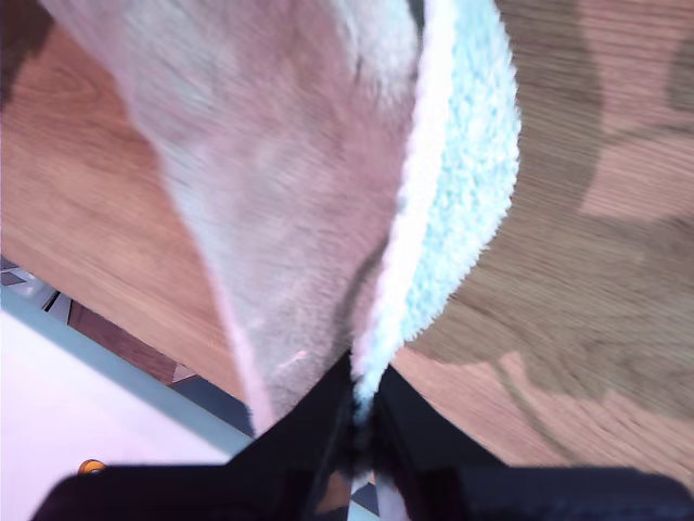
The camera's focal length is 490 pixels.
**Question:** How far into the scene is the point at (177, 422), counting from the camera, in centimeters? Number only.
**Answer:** 26.4

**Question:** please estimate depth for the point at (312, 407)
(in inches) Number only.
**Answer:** 3.8

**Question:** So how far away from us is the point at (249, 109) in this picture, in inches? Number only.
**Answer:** 8.9

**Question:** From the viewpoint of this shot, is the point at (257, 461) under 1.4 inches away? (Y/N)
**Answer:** N

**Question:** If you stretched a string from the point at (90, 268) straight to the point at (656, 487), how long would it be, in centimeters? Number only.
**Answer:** 28.4

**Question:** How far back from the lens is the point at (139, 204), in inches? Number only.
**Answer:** 9.9

